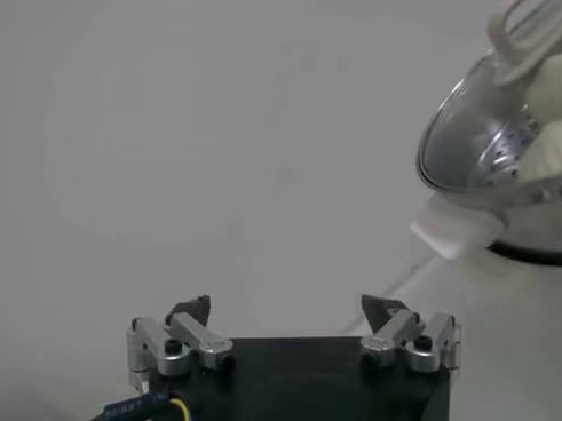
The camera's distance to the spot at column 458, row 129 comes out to 40.1 centimetres.
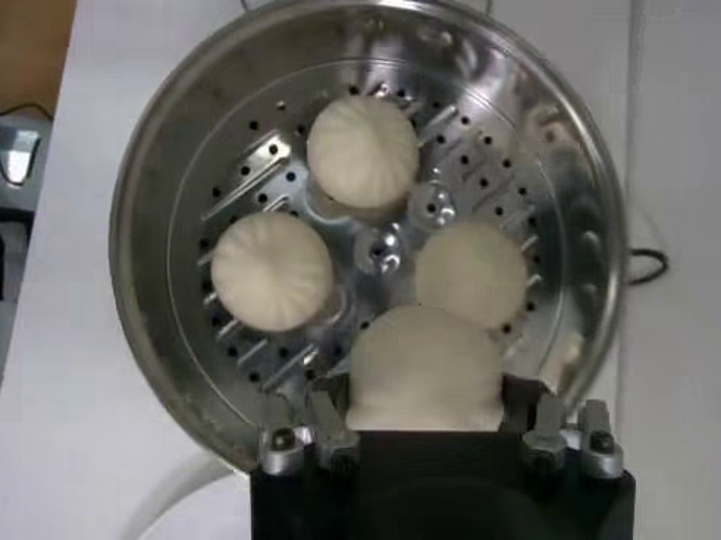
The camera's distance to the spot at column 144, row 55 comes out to 50.1 centimetres.
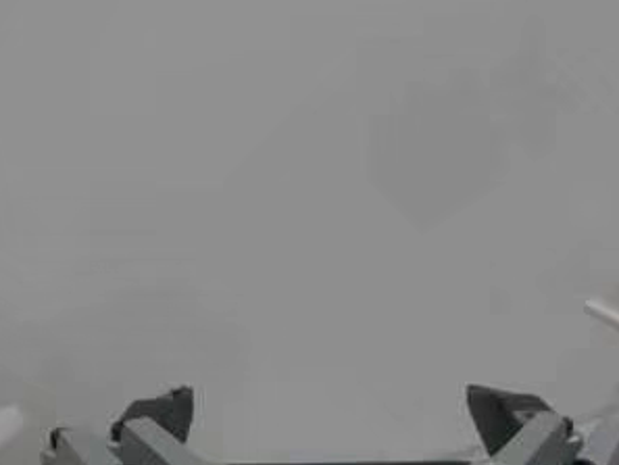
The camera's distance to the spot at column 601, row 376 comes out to 69.2 centimetres.
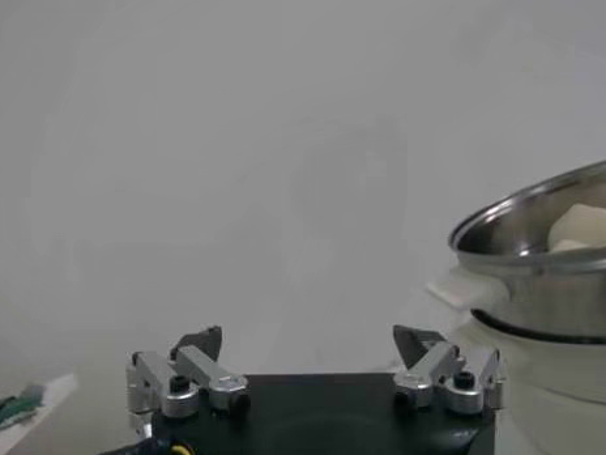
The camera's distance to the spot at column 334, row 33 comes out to 65.7 centimetres.
